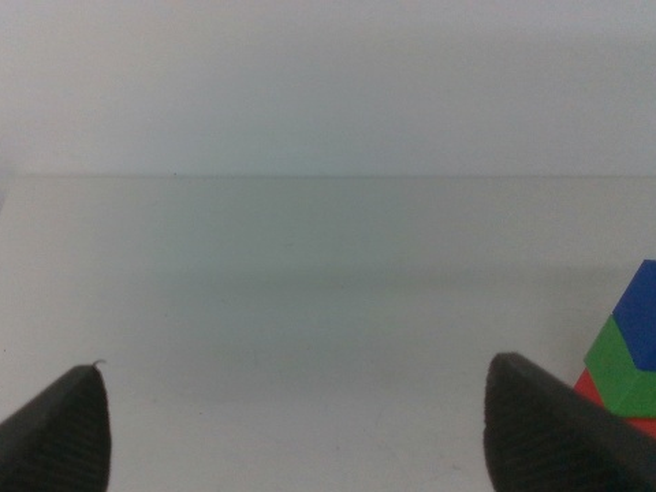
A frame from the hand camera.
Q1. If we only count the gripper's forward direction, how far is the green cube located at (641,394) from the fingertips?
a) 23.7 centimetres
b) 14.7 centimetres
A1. a)

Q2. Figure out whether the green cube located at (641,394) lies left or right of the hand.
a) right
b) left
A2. a)

